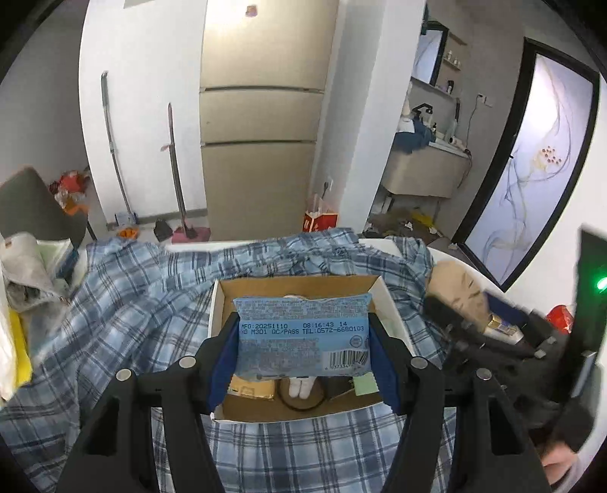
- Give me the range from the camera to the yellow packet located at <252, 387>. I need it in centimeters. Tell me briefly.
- The yellow packet located at <252, 387> lies at roughly 21.4 centimeters from the camera.
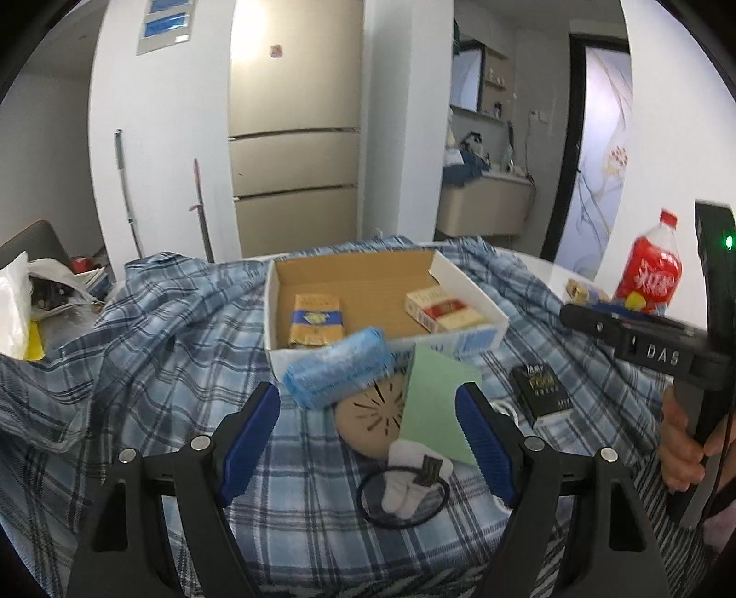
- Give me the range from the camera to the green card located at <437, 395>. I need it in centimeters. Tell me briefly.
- The green card located at <437, 395> lies at roughly 20.6 centimeters from the camera.
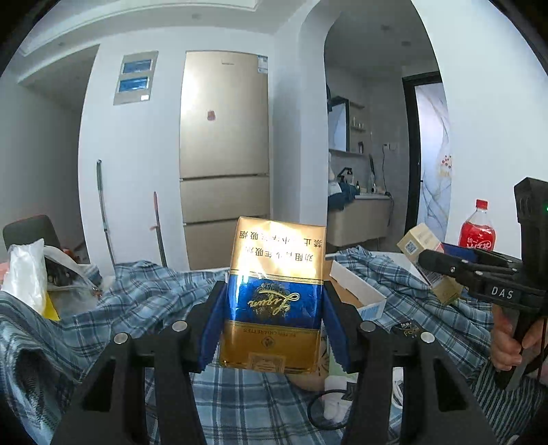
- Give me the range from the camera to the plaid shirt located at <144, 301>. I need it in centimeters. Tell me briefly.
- The plaid shirt located at <144, 301> lies at roughly 30.9 centimeters from the camera.
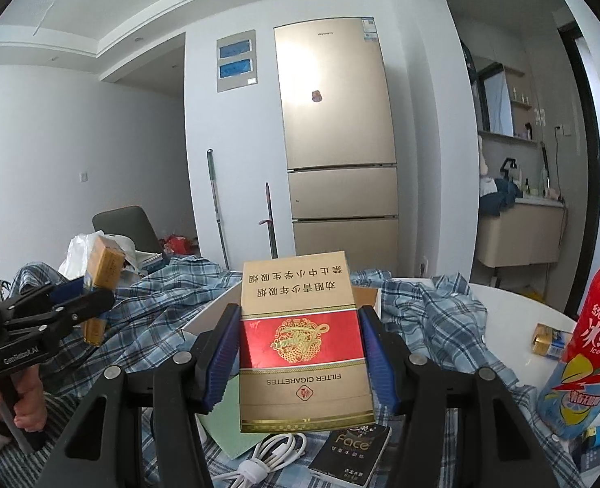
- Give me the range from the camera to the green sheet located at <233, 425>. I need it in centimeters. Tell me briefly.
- The green sheet located at <233, 425> lies at roughly 17.7 centimeters from the camera.
